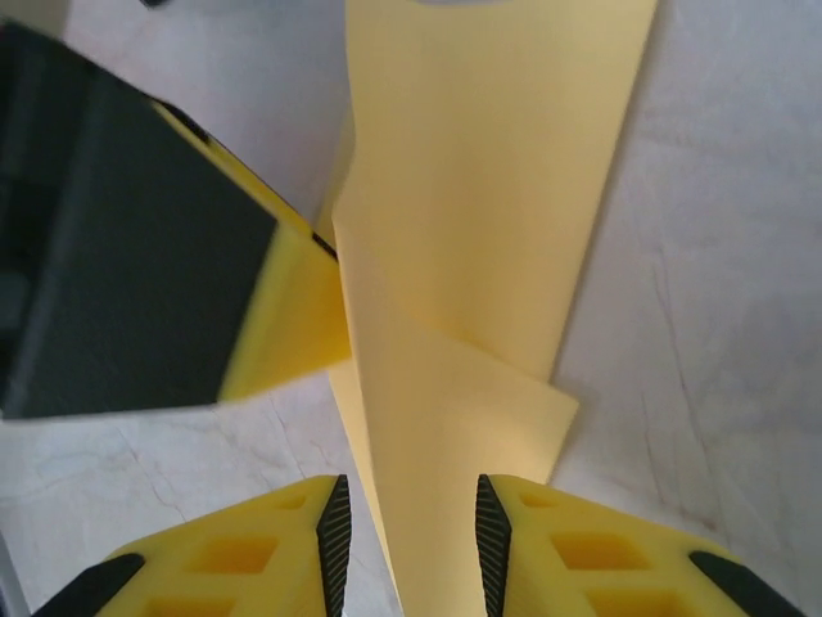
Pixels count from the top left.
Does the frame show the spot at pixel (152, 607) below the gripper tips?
yes
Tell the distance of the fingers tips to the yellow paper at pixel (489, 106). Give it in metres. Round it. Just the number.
0.10
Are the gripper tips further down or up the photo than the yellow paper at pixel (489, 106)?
down
